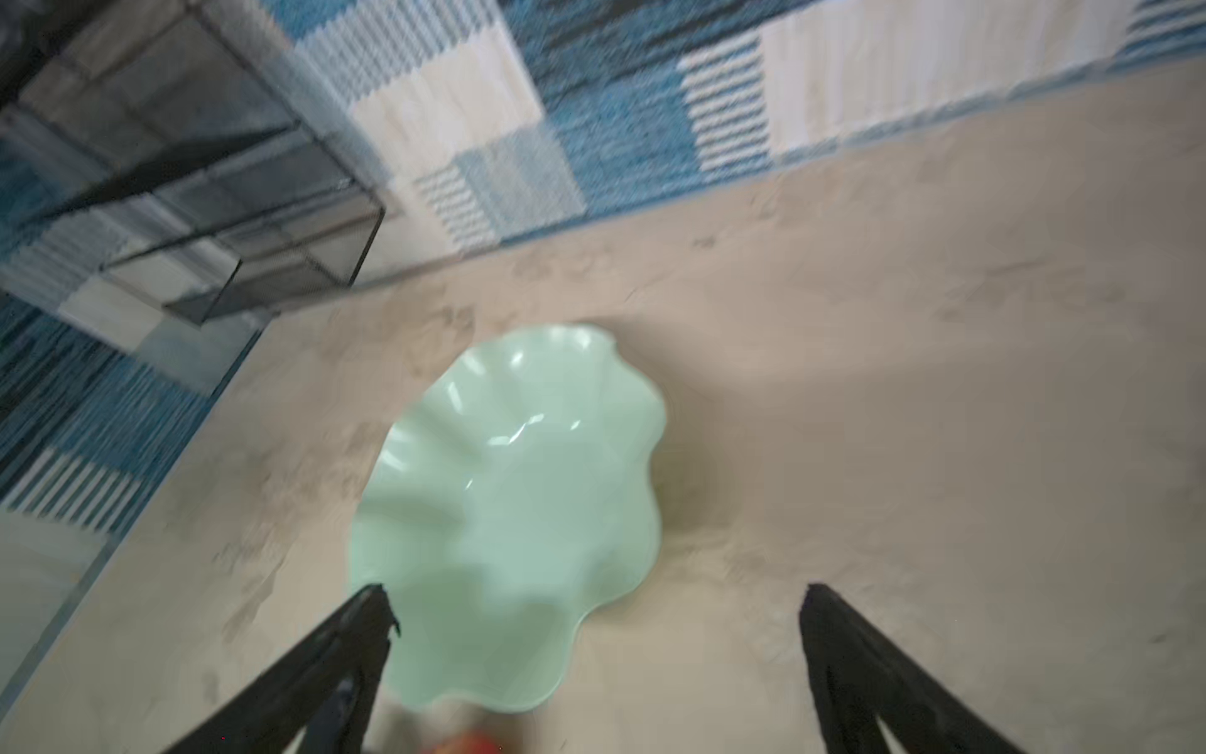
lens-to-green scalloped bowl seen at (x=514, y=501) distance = 32.5 cm
